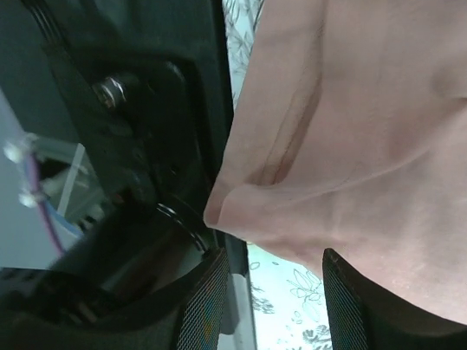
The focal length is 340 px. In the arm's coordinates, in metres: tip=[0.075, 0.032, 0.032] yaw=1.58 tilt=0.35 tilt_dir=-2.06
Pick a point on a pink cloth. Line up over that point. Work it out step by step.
Pink cloth: at (392, 142)
Spot straight below the gripper: (290, 217)
Error right in the picture ≈ 0.037 m
Error up in the picture ≈ 0.050 m
Picture right, in the arm's axes = (cos(yaw), sin(yaw)) = (cos(1.58), sin(1.58)) = (-0.009, 1.000)
Picture up, in the arm's axes = (-sin(yaw), cos(yaw)) = (-1.000, -0.009)
Move = error right * picture right + error up * picture up = 0.037 * (-0.009, 1.000) + 0.050 * (-1.000, -0.009) = (-0.050, 0.037) m
New position = tip + move = (0.075, 0.032) + (-0.050, 0.037) = (0.025, 0.069) m
Distance to move = sqrt((-0.050)^2 + 0.037^2) = 0.062 m
Lined up before the move (within 0.02 m)? 0.062 >= 0.02, so no
